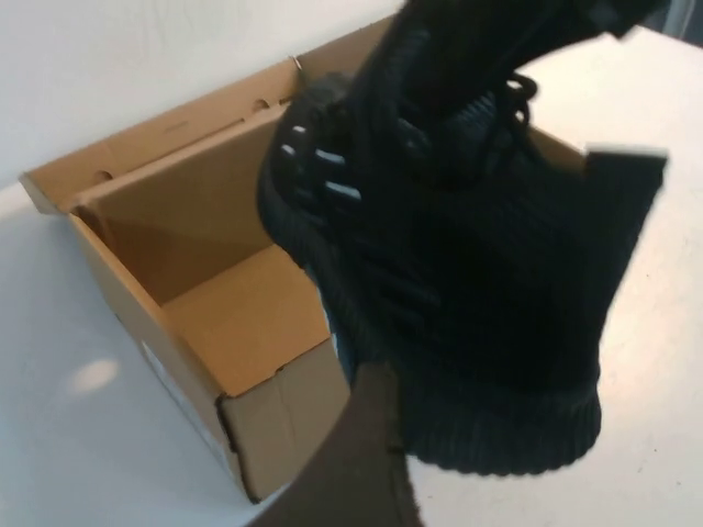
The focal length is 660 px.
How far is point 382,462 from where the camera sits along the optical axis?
0.266ft

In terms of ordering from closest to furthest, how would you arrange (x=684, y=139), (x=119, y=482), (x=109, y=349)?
(x=119, y=482), (x=109, y=349), (x=684, y=139)

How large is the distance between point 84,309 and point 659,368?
47.1cm

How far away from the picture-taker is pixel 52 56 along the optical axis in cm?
67.5

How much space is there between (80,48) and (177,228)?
27.6cm

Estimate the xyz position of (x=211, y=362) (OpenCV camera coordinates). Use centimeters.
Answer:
(-10.8, 6.7, 53.1)

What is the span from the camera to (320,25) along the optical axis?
876 mm

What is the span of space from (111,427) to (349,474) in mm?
464

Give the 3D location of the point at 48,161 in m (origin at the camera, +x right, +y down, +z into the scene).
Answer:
(-0.326, -0.127, 0.733)

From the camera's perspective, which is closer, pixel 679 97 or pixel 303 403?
pixel 303 403

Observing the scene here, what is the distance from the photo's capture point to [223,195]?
0.563 metres

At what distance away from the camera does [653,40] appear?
32.92 inches

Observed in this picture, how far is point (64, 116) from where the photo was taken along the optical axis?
71.9 centimetres

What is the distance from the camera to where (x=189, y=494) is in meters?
0.458

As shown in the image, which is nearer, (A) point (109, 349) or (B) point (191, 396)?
(B) point (191, 396)

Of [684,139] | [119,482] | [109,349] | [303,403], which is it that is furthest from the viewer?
[684,139]

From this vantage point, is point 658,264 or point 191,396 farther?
point 658,264

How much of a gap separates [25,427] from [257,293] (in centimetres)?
20.5

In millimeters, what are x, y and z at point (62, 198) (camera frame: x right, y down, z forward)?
(-290, -82, 682)

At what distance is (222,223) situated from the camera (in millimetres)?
578

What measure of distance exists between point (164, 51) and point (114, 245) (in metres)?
0.330

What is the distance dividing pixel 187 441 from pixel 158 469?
0.088 feet

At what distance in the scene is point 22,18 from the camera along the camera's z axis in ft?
2.084
